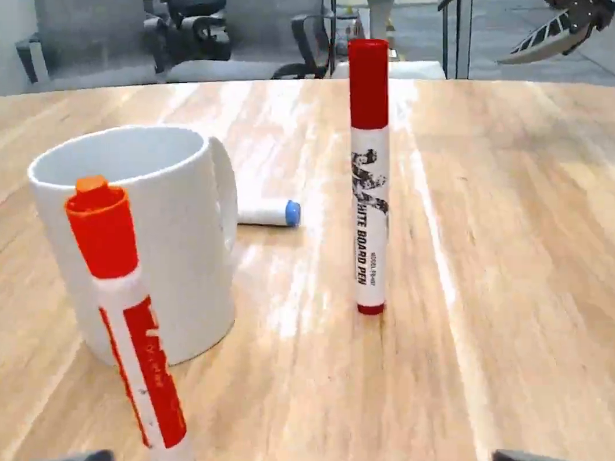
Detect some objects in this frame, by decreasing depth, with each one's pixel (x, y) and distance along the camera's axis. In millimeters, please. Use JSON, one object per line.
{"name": "white mug", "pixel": [180, 183], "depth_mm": 237}
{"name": "red whiteboard marker", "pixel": [368, 59], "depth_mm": 231}

